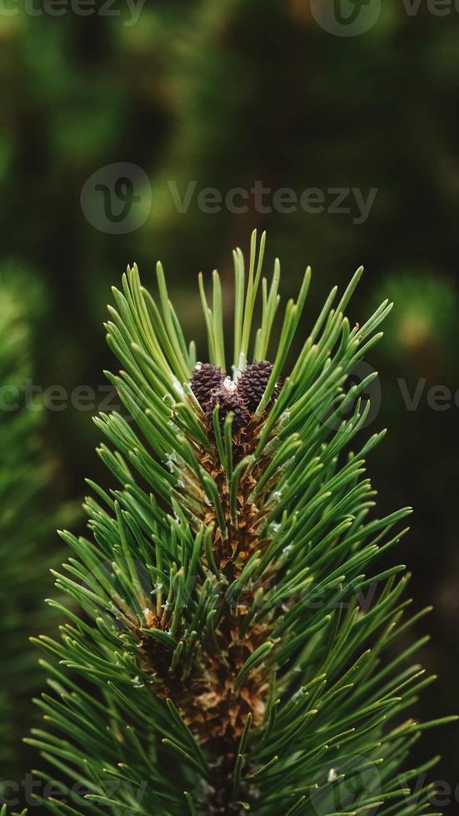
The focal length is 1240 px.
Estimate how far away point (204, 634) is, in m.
0.284
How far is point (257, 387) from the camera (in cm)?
28.7
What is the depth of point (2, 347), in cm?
39.3
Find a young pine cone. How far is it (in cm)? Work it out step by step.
Position in the image: (256, 384)
Edges: (249, 410), (262, 360)
Apparent size = sqrt((262 - 249)^2 + (410 - 360)^2) = 52 px
Physical size ≈ 1.2 cm
Depth = focal length * physical size / apparent size = 1240 * 1.2 / 52 = 28.6 cm
